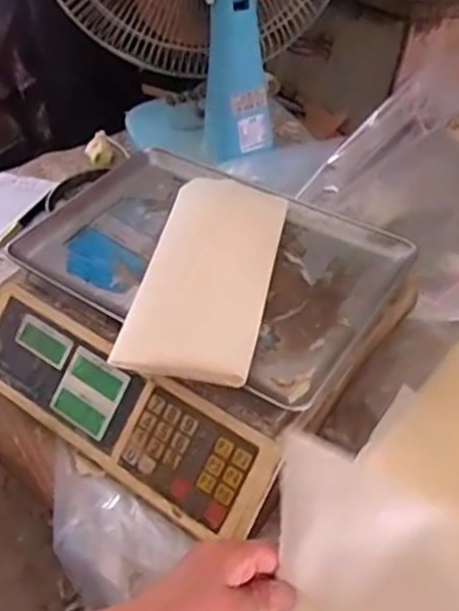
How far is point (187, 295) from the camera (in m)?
0.579
